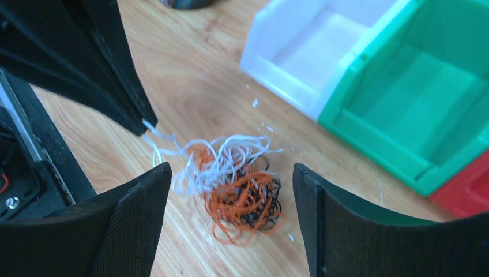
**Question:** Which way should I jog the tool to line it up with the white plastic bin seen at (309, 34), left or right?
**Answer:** Hmm, right.

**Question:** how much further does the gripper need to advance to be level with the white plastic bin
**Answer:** Close to 25.5cm.

